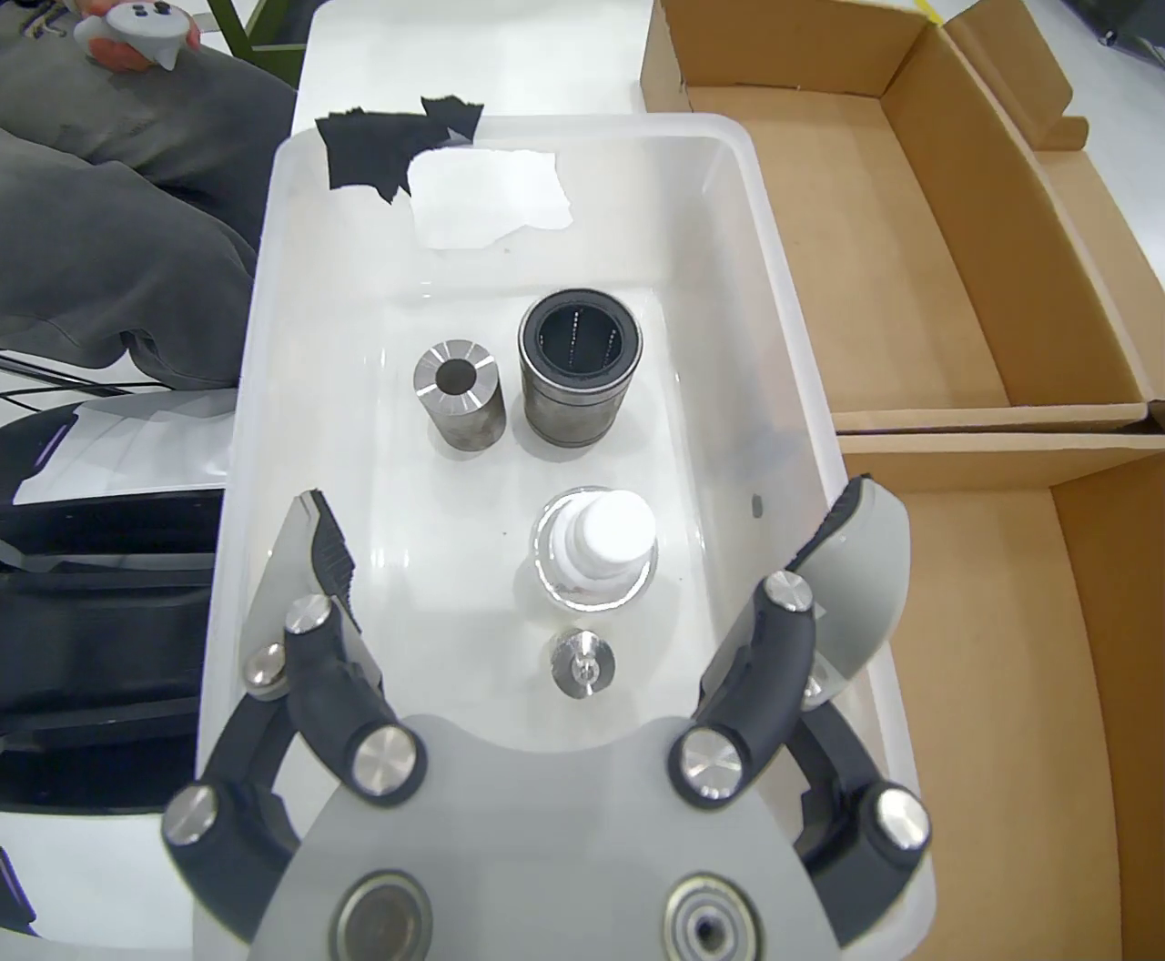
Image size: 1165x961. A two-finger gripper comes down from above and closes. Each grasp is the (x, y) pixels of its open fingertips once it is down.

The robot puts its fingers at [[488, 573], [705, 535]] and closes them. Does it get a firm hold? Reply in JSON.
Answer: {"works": true}

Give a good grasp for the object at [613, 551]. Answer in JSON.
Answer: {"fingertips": [[532, 565], [662, 531]]}

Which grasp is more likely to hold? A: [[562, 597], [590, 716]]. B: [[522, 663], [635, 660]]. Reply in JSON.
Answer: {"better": "B", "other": "blocked"}

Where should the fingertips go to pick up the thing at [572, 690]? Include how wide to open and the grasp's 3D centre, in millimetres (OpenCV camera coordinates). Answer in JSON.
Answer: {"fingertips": [[533, 656], [624, 654]], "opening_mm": 40, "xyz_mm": [5, 85, 190]}

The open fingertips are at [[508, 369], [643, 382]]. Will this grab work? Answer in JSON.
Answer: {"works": true}

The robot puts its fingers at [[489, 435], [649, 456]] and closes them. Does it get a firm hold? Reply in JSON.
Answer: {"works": false, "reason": "slips"}

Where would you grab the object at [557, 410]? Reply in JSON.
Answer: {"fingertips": [[500, 364], [653, 380]]}

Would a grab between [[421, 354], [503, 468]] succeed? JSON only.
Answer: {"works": true}

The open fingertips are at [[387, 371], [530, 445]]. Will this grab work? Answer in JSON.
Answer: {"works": false, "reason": "blocked"}

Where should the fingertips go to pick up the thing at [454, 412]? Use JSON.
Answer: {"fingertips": [[457, 484], [462, 333]]}

